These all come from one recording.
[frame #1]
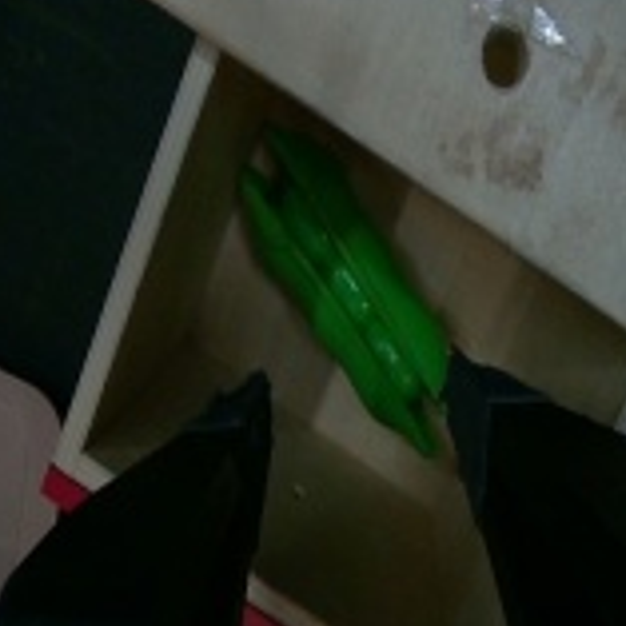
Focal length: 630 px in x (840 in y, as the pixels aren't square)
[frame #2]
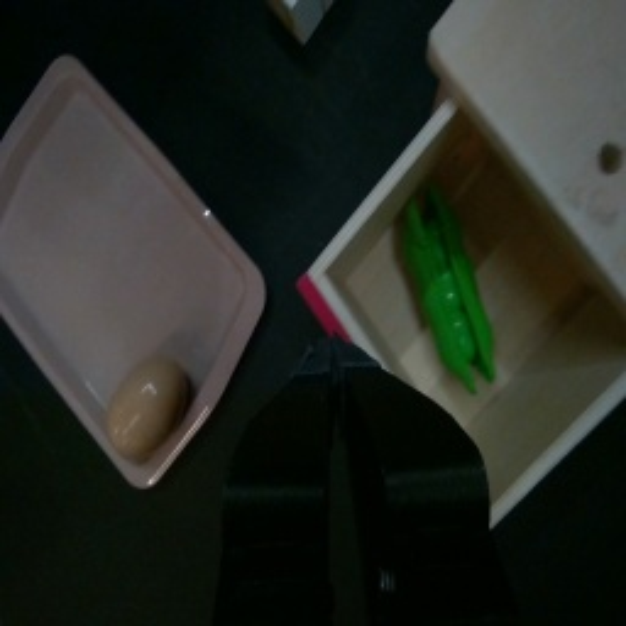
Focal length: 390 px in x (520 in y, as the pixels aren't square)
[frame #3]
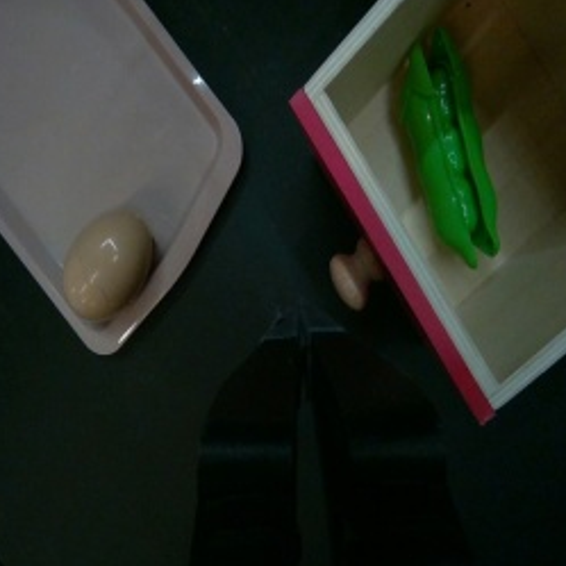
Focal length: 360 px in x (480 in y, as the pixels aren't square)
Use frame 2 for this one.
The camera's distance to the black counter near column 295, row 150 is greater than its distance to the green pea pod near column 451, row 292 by 6 centimetres.
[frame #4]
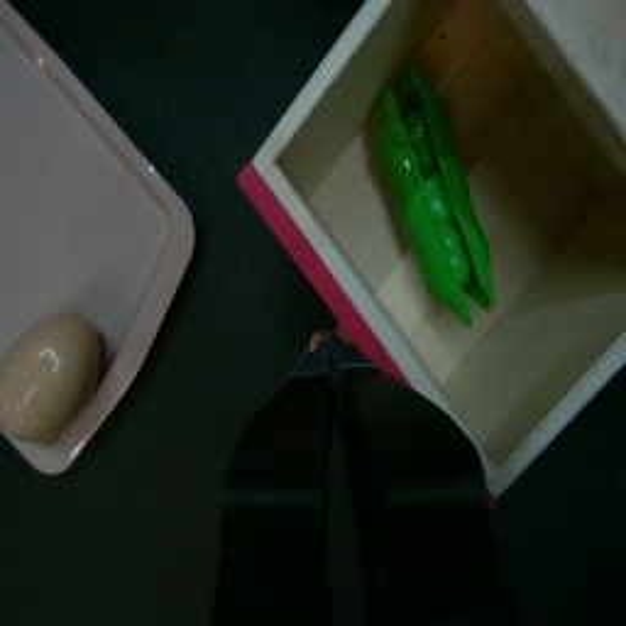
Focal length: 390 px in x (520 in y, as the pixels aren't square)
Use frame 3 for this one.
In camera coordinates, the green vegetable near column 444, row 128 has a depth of 19 centimetres.
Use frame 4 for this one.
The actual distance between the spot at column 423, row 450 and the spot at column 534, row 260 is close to 17 centimetres.
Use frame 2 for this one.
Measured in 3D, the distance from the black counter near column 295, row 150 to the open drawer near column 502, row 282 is 16 centimetres.
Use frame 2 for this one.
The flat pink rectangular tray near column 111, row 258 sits 31 centimetres from the camera.
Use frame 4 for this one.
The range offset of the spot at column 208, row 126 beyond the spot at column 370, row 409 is 14 centimetres.
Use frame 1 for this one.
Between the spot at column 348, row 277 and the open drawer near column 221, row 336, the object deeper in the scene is the open drawer near column 221, row 336.
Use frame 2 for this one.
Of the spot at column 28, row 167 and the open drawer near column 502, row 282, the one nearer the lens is the open drawer near column 502, row 282.
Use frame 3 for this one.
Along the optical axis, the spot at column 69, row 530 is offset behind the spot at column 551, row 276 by 10 centimetres.
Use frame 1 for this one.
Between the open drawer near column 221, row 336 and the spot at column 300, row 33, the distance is 13 centimetres.
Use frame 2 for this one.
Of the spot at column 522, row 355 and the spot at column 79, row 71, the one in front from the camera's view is the spot at column 522, row 355.
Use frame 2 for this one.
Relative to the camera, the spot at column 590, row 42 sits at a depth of 15 centimetres.
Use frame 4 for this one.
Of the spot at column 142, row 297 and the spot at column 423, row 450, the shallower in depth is the spot at column 423, row 450.
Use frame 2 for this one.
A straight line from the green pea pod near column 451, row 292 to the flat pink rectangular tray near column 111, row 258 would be 26 centimetres long.
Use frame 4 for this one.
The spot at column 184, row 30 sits 23 centimetres from the camera.
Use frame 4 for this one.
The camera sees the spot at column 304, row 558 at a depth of 7 centimetres.
